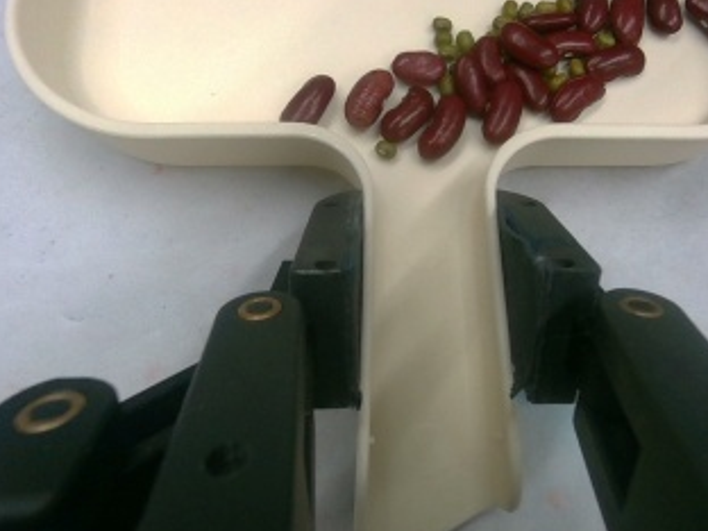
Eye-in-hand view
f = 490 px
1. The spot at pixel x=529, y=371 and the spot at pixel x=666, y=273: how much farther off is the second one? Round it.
3 cm
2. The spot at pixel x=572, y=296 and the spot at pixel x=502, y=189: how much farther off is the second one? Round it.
3 cm
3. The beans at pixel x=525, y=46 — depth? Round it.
11 cm
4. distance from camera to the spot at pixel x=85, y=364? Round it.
11 cm
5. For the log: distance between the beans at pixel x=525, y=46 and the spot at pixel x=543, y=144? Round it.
3 cm
